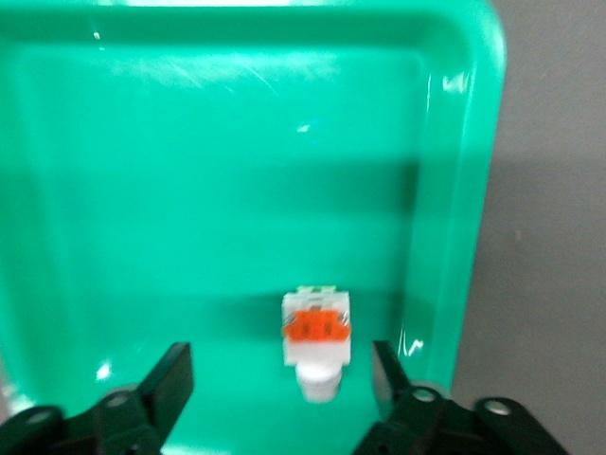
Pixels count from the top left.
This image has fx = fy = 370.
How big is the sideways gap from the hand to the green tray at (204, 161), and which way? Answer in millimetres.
43 left
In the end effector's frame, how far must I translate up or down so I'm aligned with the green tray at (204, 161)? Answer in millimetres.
96 up
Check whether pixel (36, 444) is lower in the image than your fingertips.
yes
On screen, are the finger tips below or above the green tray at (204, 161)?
below
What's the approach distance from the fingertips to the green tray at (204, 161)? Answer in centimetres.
3.9
